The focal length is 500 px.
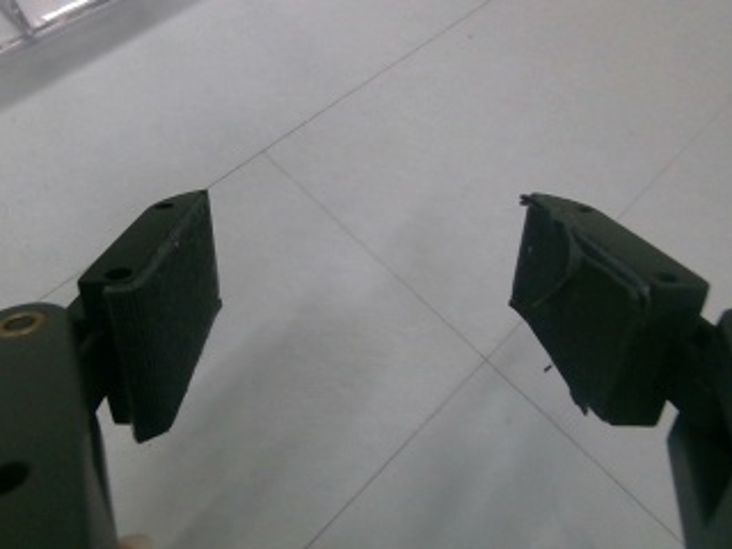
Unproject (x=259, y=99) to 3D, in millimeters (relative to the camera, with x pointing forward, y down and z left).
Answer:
(168, -60, 37)

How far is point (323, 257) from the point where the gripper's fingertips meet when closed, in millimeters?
37

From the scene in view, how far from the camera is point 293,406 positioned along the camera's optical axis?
123 mm

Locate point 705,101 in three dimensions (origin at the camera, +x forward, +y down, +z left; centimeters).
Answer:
(18.3, -6.1, -12.0)

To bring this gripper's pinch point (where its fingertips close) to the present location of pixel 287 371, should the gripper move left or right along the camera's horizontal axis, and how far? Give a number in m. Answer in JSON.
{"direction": "left", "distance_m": 0.018}

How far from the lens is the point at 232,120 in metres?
0.163

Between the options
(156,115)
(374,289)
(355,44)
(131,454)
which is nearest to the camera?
(131,454)

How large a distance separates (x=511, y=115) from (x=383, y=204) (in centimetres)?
5.7

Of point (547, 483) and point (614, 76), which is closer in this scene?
point (547, 483)

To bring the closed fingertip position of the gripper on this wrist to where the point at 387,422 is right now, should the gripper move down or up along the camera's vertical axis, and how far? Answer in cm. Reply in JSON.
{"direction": "down", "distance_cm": 4.1}

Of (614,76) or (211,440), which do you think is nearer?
(211,440)

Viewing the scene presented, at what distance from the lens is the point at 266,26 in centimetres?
18.4

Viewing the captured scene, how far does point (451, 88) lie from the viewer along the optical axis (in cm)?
17.8

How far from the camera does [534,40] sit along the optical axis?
189 mm

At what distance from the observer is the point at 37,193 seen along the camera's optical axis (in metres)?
0.143

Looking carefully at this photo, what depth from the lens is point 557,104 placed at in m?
0.175

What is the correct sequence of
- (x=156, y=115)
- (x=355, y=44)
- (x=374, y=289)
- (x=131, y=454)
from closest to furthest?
(x=131, y=454), (x=374, y=289), (x=156, y=115), (x=355, y=44)

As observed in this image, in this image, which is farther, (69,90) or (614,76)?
(614,76)

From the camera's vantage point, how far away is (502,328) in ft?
0.457

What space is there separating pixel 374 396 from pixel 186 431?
47 mm

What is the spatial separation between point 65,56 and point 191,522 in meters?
0.161

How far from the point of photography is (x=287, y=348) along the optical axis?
0.426 ft

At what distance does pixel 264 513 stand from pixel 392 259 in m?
0.074

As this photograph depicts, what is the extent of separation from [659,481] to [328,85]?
0.500 ft

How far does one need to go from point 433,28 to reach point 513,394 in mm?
139

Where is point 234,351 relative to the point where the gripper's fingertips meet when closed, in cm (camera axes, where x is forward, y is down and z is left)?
(2.0, 2.5, 3.2)

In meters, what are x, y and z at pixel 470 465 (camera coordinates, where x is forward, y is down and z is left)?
(0.122, 0.046, -0.025)
